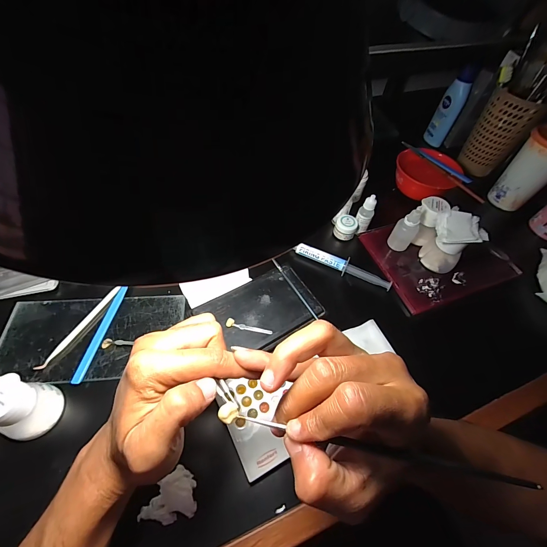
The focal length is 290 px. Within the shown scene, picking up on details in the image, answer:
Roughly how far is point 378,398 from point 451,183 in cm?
46.2

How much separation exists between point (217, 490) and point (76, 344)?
0.221 metres

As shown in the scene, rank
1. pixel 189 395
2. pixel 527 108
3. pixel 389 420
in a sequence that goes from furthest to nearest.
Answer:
1. pixel 527 108
2. pixel 189 395
3. pixel 389 420

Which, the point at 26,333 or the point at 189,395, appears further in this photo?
the point at 26,333

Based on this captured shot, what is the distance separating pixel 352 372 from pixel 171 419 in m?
0.107

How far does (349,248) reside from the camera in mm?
475

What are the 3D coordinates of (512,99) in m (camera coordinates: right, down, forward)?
(0.386, -0.281, 0.468)

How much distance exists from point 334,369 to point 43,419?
29.9cm

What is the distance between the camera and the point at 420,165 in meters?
0.524

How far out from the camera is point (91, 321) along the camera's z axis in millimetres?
348

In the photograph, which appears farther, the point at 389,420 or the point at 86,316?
the point at 86,316

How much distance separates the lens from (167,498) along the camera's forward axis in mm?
247

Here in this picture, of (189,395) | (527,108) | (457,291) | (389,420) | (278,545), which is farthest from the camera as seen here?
(527,108)

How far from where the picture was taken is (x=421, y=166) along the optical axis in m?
0.522

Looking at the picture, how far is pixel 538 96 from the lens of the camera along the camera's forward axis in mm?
466

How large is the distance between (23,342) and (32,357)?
24 millimetres

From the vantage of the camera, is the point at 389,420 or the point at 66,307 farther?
the point at 66,307

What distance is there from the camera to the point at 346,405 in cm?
14.7

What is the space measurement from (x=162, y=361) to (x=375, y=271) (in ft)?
1.190

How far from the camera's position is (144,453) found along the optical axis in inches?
6.40

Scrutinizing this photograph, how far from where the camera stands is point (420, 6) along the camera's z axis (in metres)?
0.469

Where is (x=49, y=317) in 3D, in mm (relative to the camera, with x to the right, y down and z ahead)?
(-269, 52, 348)

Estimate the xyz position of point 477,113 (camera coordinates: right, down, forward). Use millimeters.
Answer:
(388, -306, 553)
